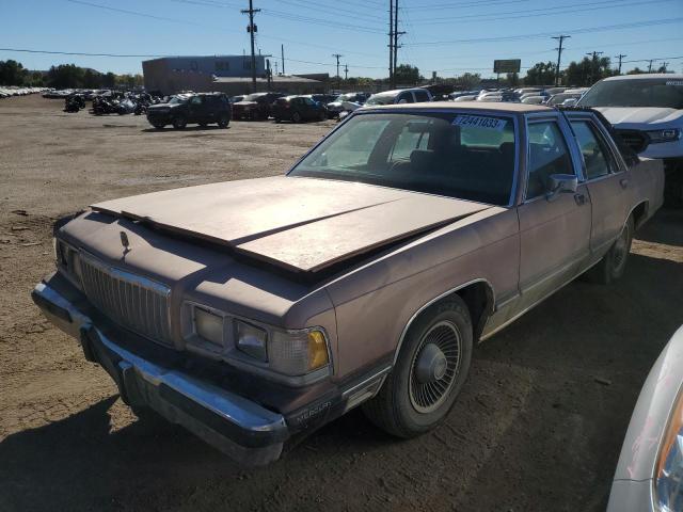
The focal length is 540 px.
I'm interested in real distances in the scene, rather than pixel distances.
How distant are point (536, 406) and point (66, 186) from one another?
9.18 meters

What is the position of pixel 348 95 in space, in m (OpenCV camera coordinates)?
(0.53, -12.29, 41.03)

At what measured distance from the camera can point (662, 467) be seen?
1.49 metres

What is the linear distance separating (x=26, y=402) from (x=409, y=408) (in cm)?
215

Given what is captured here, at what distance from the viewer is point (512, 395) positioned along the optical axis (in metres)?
3.13

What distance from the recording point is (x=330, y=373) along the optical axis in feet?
6.79

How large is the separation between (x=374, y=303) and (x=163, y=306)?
871 mm

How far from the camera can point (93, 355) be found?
101 inches

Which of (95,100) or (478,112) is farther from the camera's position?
(95,100)

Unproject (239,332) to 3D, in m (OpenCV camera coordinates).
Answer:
(-0.40, 0.30, 2.09)

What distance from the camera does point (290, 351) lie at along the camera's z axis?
196cm

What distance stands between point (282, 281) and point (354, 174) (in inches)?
66.5

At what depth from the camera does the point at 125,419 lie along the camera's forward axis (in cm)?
289

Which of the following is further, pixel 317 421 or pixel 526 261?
pixel 526 261

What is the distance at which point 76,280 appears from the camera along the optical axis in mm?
2951

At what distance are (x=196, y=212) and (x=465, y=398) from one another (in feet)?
6.02

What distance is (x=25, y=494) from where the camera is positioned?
2.35 meters

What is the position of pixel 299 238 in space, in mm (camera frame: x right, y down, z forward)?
(-192, -80, 2443)

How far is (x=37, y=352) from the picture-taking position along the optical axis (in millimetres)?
3576

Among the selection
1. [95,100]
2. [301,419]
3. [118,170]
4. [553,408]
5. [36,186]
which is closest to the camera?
[301,419]

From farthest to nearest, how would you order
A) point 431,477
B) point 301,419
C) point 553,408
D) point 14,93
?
point 14,93 → point 553,408 → point 431,477 → point 301,419

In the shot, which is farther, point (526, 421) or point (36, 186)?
point (36, 186)

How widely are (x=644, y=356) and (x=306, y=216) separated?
2.50 metres
